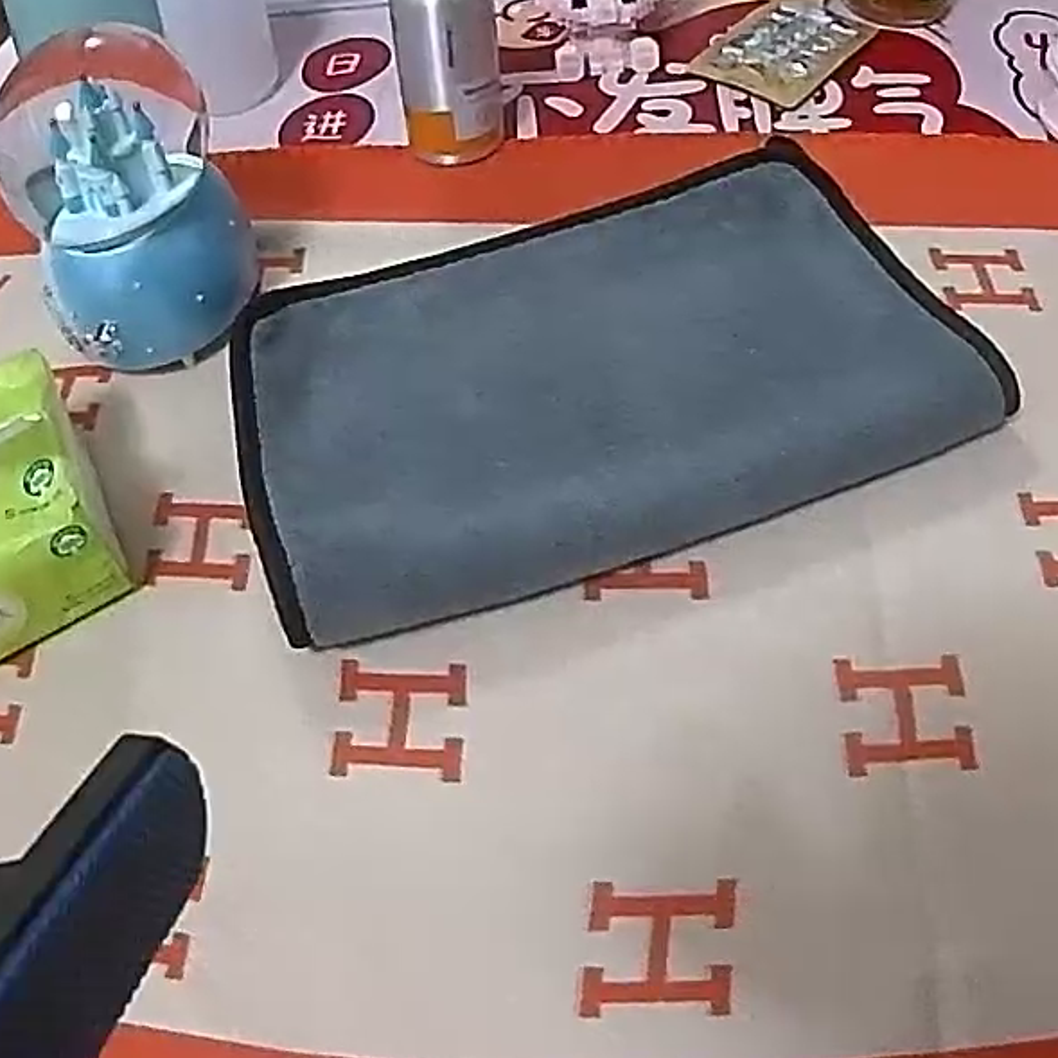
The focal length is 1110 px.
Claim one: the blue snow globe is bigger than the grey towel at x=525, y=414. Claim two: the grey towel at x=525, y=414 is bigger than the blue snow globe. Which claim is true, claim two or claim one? claim two
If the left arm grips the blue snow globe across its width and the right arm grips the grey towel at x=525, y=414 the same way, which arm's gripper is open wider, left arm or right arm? right arm
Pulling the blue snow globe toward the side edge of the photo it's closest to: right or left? left
